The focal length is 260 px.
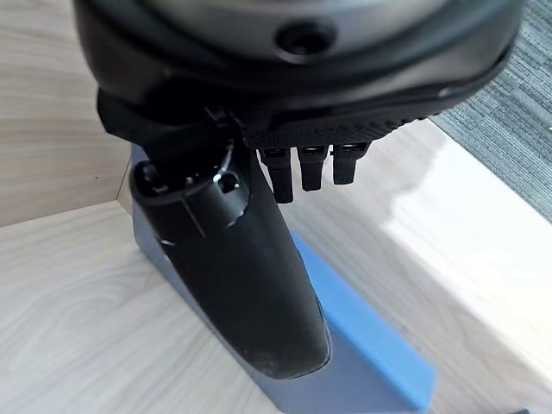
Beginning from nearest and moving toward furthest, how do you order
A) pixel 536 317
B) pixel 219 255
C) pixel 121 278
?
1. pixel 219 255
2. pixel 536 317
3. pixel 121 278

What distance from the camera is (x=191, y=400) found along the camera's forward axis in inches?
10.28

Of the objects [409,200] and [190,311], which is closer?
[409,200]

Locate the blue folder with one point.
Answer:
[371,346]

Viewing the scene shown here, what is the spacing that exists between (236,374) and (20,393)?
193 millimetres

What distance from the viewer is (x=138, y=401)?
9.28 inches

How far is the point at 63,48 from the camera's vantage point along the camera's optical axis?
0.22 m

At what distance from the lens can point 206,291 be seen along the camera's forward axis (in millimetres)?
64

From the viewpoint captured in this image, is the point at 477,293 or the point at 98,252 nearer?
the point at 477,293

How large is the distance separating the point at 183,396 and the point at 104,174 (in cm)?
30.2

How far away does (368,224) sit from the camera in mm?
269

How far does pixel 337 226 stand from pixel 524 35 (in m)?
0.59

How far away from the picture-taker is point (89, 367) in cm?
23.1

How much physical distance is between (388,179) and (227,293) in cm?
22.6

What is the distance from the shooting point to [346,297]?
0.696 feet

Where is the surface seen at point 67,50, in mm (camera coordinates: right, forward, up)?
(-179, 226, 142)

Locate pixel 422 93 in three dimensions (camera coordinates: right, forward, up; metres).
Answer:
(0.027, 0.048, 0.022)

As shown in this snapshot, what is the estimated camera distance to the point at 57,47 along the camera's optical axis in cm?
21.8
